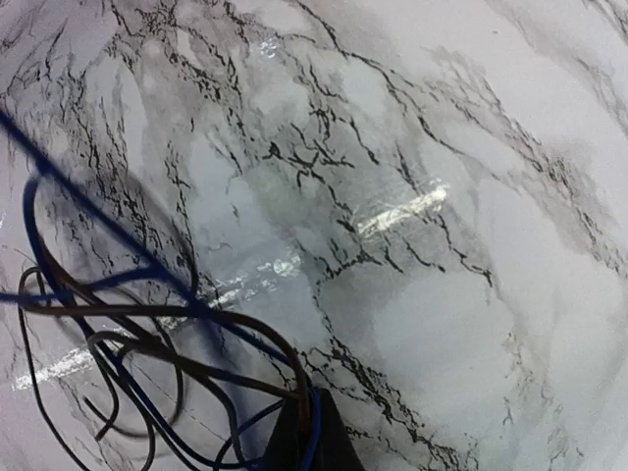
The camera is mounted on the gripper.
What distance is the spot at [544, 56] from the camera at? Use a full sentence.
From the viewpoint of this photo, the spot at [544, 56] is 4 in away.
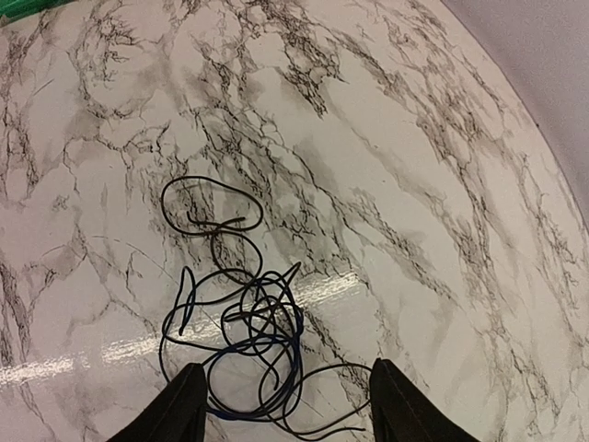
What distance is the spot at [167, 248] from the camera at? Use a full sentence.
From the viewpoint of this photo, the spot at [167, 248] is 9 in away.
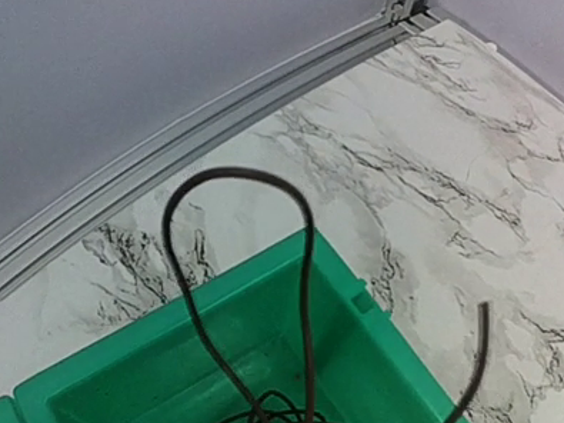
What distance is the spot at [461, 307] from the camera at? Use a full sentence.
From the viewpoint of this photo, the spot at [461, 307] is 10 in away.
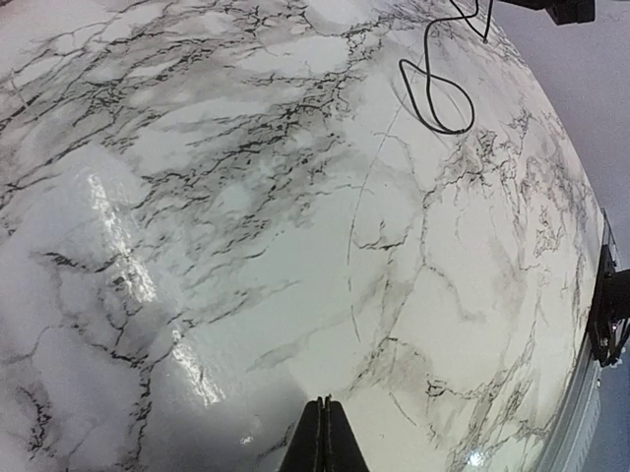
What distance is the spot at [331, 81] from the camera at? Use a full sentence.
From the viewpoint of this photo, the spot at [331, 81] is 6 in away.
